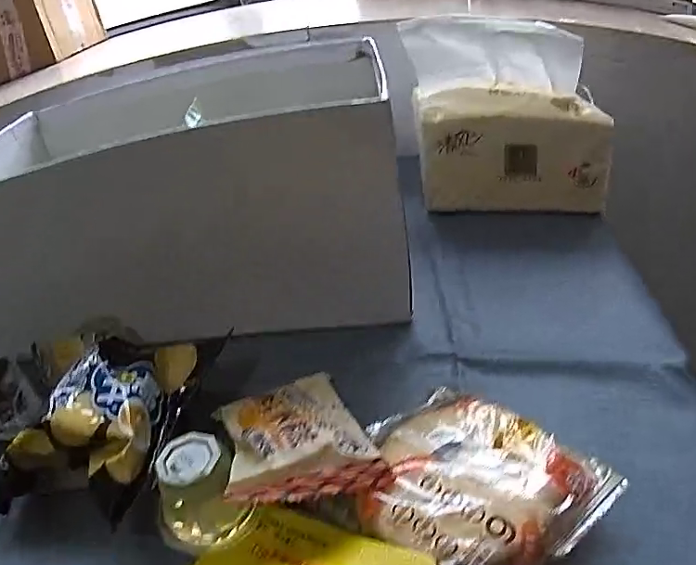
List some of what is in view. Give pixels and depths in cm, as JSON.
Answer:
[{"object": "white box", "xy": [171, 244], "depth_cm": 27.5}]

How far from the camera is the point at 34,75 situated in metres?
0.701

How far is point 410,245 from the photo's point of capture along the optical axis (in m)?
0.372

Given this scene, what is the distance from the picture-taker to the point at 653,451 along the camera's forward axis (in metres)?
0.217

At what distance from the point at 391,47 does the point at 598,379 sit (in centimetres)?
33.5

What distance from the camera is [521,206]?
1.304ft

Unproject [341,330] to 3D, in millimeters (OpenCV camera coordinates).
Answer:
(-4, 26, 302)

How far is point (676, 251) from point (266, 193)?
0.471 meters

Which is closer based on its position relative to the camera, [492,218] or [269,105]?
[492,218]

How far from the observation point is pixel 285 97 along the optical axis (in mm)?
431

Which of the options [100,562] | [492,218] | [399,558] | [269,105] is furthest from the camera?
[269,105]

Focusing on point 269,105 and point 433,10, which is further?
point 433,10

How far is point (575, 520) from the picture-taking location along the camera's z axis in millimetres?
173

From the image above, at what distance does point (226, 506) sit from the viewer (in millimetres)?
195

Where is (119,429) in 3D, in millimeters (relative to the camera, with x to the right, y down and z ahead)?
(-88, 55, 203)

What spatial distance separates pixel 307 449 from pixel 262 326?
0.116 m

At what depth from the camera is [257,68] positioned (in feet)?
1.379

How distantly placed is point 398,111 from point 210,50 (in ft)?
0.564
